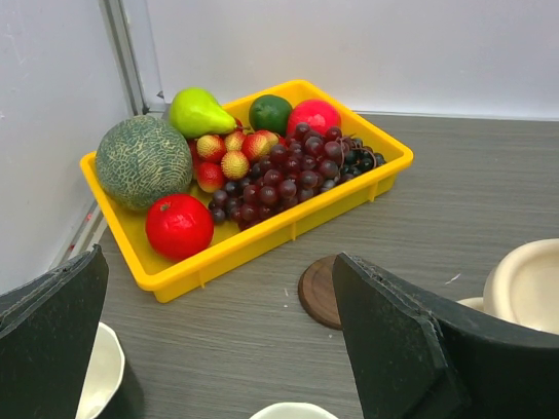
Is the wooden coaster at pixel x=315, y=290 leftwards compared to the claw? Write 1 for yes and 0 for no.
0
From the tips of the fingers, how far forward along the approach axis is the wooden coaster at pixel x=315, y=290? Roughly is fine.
around 13 centimetres
